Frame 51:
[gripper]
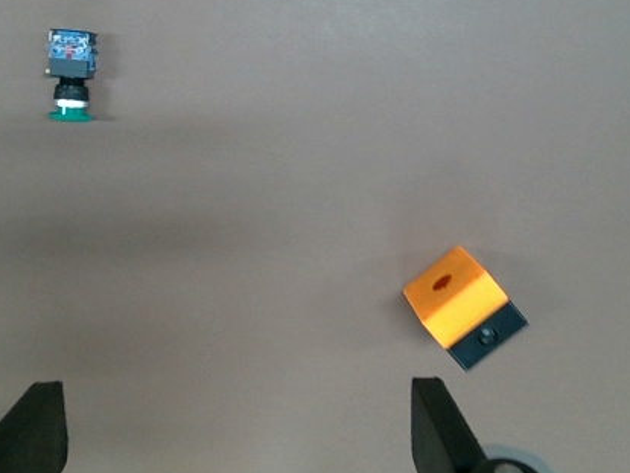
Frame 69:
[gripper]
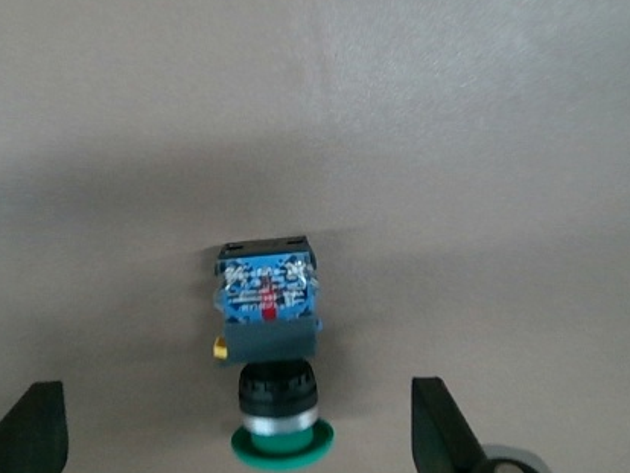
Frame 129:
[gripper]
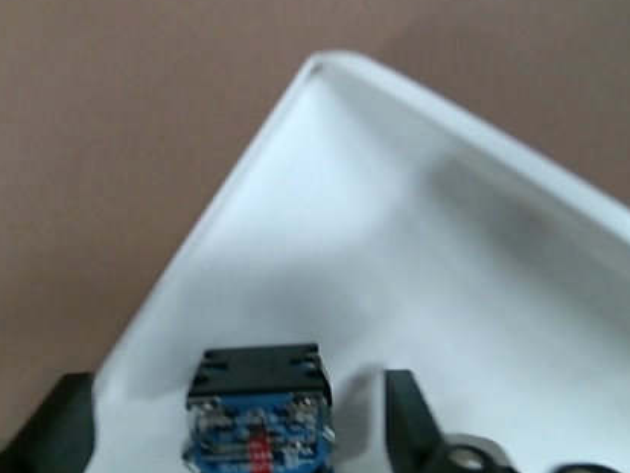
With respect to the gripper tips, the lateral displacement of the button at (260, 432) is 0.6 centimetres right.
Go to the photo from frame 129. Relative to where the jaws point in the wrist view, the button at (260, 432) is 0.5 centimetres down.
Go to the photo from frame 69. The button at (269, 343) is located 4.6 centimetres from the end effector's fingertips.
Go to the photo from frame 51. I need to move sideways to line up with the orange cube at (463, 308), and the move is 17.4 centimetres right.
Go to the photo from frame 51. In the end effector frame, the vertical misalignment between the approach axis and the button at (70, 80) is 10.1 centimetres up.
